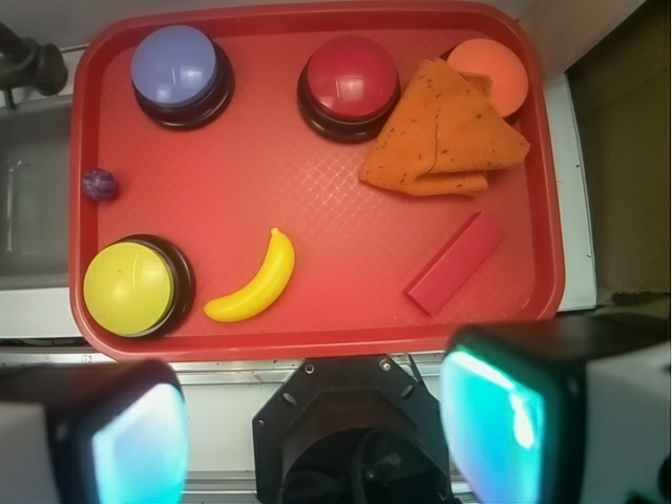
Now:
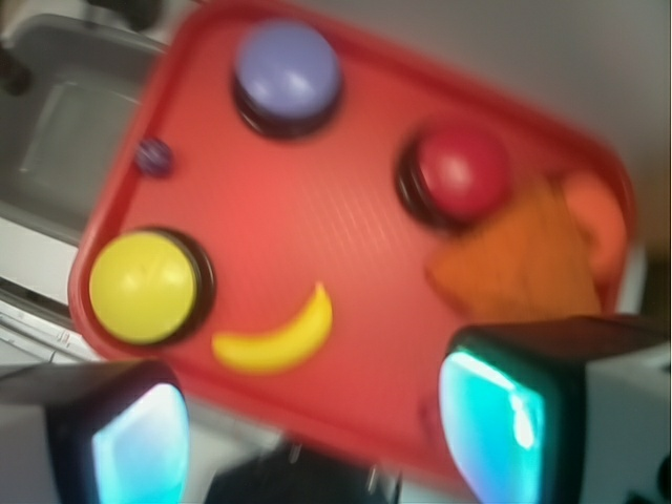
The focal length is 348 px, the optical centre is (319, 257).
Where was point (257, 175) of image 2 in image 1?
[189, 163]
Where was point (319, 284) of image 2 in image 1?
[275, 229]
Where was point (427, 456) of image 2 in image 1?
[431, 336]
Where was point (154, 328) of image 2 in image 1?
[151, 315]
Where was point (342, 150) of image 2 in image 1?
[251, 112]
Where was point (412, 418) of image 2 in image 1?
[403, 309]
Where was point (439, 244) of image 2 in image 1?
[364, 153]
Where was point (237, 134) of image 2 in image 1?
[160, 138]
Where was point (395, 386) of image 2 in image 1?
[376, 288]
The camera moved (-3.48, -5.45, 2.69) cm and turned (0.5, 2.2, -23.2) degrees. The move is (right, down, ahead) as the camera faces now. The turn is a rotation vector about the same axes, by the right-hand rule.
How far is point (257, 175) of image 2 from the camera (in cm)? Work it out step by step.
Match in image 1: (189, 163)
Lens distortion: small
With the camera's turn undone = (189, 163) rotated by (-0.5, -2.2, 23.2) degrees = (222, 118)
Shift in y = 118 - 175 = -57 px
Pixels from centre = 118 - 257 = -139 px
Depth = (focal length * move down - pixels from centre * move ahead) / shift = (348 * (-5.45) - (-139) * 2.69) / (-57) = (-1896.6 - (-373.91)) / (-57) = -1522.69 / (-57) = 26.7 cm
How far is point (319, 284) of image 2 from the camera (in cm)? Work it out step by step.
Match in image 1: (275, 229)
Lens distortion: small
With the camera's turn undone = (275, 229) rotated by (-0.5, -2.2, 23.2) degrees = (276, 214)
Shift in y = 214 - 284 = -70 px
Pixels from centre = 214 - 257 = -43 px
Depth = (focal length * move down - pixels from centre * move ahead) / shift = (348 * (-5.45) - (-43) * 2.69) / (-70) = (-1896.6 - (-115.67)) / (-70) = -1780.93 / (-70) = 25.4 cm
